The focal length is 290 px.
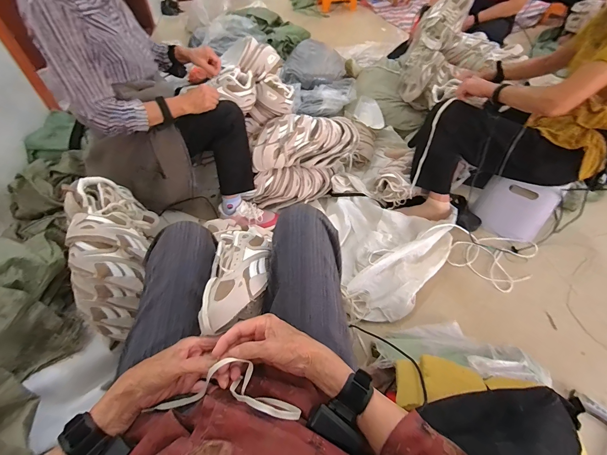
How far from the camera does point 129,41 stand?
0.795 m

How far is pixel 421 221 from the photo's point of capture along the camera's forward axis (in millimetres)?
1051

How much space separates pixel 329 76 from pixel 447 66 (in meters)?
0.637

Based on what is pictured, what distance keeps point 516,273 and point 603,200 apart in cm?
49.8

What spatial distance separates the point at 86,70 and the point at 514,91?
1065mm

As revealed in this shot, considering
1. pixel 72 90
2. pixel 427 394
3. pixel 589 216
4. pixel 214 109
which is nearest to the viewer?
pixel 427 394

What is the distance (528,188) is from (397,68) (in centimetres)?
91.6

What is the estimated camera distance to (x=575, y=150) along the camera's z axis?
0.795m

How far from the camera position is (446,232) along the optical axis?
99.8 cm

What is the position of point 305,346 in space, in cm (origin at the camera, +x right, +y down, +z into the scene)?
(0.2, 16.1, 39.7)

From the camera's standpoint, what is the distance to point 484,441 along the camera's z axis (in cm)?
44.0

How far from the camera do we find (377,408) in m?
0.363

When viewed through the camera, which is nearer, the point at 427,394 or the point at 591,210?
the point at 427,394

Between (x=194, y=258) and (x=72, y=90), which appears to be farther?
(x=72, y=90)

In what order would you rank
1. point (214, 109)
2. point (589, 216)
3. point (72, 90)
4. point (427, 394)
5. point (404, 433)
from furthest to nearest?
1. point (589, 216)
2. point (214, 109)
3. point (72, 90)
4. point (427, 394)
5. point (404, 433)

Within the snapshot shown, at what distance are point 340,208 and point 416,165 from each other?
30.0 centimetres

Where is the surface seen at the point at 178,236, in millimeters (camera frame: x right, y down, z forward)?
(-234, 18, 550)

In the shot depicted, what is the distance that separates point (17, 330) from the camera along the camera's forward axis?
0.603 metres

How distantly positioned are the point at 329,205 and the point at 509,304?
26.19 inches

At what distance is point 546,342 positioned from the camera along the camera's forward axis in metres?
0.829

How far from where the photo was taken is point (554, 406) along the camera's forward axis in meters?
0.451

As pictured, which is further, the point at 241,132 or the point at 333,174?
the point at 333,174

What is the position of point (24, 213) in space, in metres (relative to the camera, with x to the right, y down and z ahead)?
(-0.852, -0.044, 0.900)
